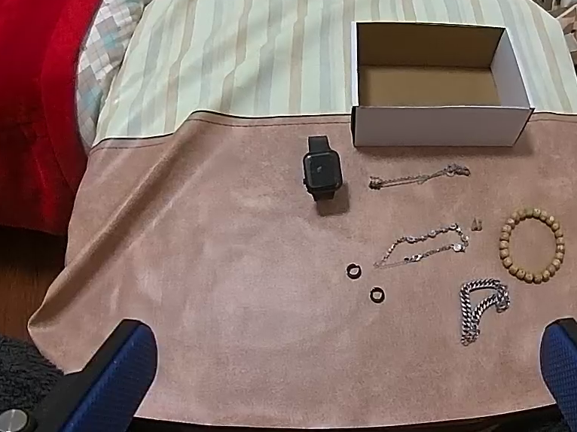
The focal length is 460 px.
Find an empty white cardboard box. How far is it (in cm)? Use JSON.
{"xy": [439, 126], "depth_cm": 45.2}
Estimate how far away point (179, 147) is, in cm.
46.2
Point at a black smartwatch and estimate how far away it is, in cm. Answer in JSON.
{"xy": [323, 172], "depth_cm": 42.1}
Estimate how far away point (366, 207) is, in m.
0.455
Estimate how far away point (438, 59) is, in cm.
53.1
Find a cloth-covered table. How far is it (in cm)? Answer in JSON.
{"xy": [223, 278], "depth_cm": 41.8}
